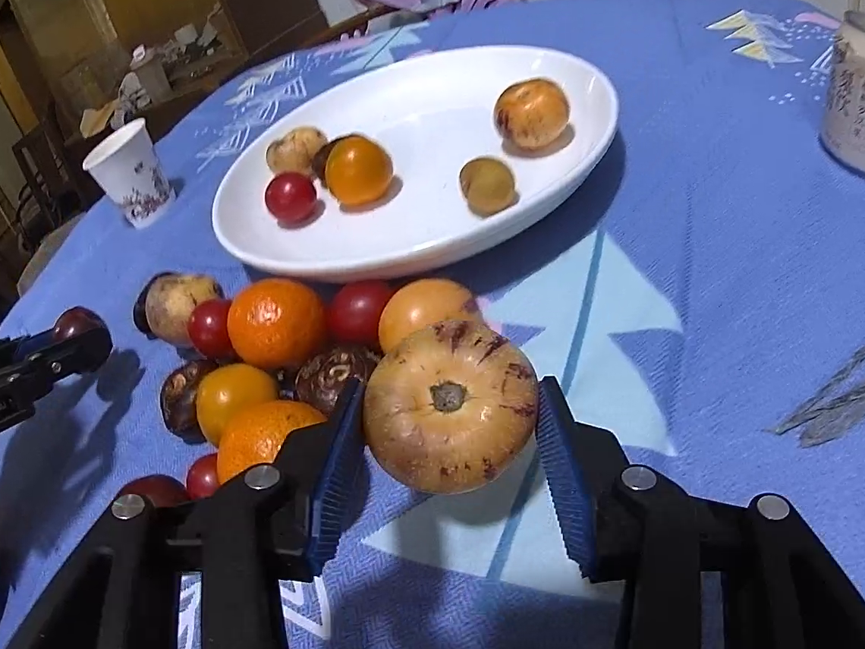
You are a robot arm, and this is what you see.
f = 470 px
To place a cup beside the orange at 275,320 on the side away from the speckled tan fruit at 451,402, should it go left or right of the orange at 275,320 in the image?
Left.
If a vertical line swept across the image from right to left, which would it hit last: the speckled tan fruit at 451,402 or the orange at 275,320?
The orange.
